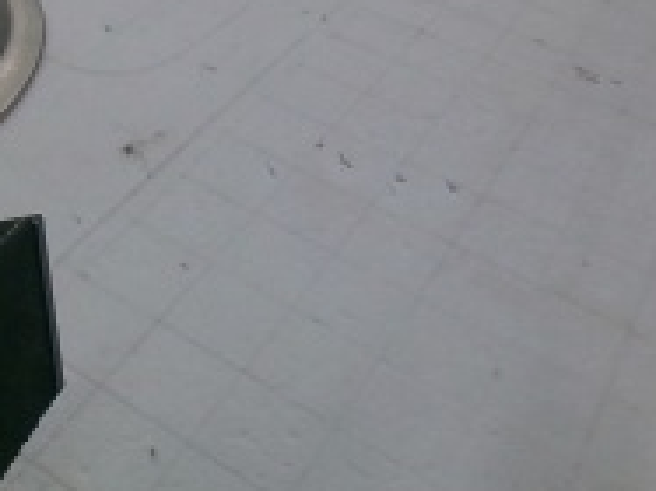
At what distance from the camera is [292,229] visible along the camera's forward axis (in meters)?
0.197

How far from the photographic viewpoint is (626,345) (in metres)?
0.180

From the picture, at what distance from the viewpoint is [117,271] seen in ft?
0.604

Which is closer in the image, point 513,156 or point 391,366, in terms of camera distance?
point 391,366

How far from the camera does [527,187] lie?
21.4 cm

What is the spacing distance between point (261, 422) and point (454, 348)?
0.048 m

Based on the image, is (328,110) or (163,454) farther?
(328,110)

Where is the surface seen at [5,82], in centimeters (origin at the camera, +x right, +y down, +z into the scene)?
(-9.5, -4.8, 22.2)

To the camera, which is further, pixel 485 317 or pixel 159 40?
pixel 159 40

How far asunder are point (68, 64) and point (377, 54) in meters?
0.099

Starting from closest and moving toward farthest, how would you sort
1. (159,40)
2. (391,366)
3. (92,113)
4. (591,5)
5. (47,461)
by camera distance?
(47,461) → (391,366) → (92,113) → (159,40) → (591,5)

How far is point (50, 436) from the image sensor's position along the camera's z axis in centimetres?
15.5

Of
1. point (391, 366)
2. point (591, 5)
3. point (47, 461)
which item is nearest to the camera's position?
point (47, 461)

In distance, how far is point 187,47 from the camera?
245 millimetres

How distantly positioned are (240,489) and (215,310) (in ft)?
0.142

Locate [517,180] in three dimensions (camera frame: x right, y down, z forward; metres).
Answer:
(0.054, -0.019, 0.216)

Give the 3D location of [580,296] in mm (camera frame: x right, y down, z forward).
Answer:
(63, 13, 189)

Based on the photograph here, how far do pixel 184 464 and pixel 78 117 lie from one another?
0.113 metres

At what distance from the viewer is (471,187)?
212 mm

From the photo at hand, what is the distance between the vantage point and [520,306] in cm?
18.6

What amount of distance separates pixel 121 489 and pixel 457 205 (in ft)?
0.365

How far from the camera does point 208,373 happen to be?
0.168 m

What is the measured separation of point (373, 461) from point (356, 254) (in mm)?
55
